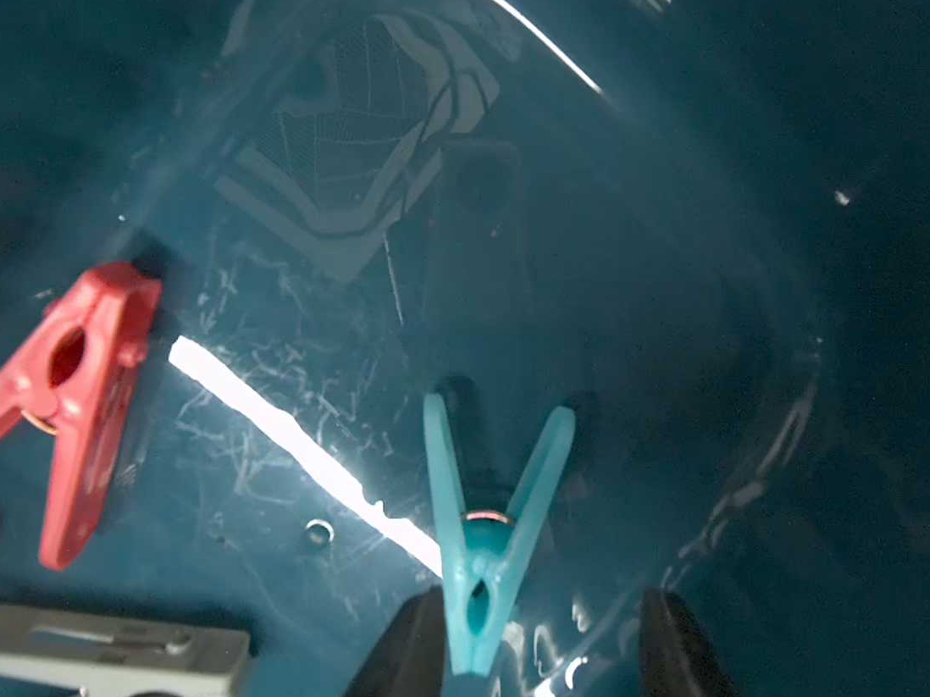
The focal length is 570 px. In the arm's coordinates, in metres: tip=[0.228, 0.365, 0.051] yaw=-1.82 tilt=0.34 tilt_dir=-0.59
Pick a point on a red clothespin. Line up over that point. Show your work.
Red clothespin: at (64, 384)
Spot straight below the gripper: (539, 545)
Gap right in the image ≈ -0.088 m
Gap up in the image ≈ 0.034 m
Image right, in the arm's axes = (cos(yaw), sin(yaw)) = (cos(-1.82), sin(-1.82)) = (-0.247, -0.969)
Image up, in the arm's axes = (-sin(yaw), cos(yaw)) = (0.969, -0.247)
Move = gap right * image right + gap up * image up = -0.088 * (-0.247, -0.969) + 0.034 * (0.969, -0.247) = (0.055, 0.077) m
Target = tip + move = (0.228, 0.365) + (0.055, 0.077) = (0.283, 0.442) m
Length of the move = sqrt(0.055^2 + 0.077^2) = 0.095 m
Lined up already (within 0.02 m)? 0.095 >= 0.02, so no
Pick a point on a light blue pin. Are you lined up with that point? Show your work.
Light blue pin: at (488, 543)
Spot straight below the gripper: (539, 545)
Gap right in the image ≈ -0.011 m
Gap up in the image ≈ 0.001 m
Image right, in the arm's axes = (cos(yaw), sin(yaw)) = (cos(-1.82), sin(-1.82)) = (-0.247, -0.969)
Image up, in the arm's axes = (-sin(yaw), cos(yaw)) = (0.969, -0.247)
Move = gap right * image right + gap up * image up = -0.011 * (-0.247, -0.969) + 0.001 * (0.969, -0.247) = (0.004, 0.010) m
Target = tip + move = (0.228, 0.365) + (0.004, 0.010) = (0.232, 0.375) m
Length of the move = sqrt(0.004^2 + 0.010^2) = 0.011 m
Lined up (within 0.02 m)? 0.011 < 0.02, so yes
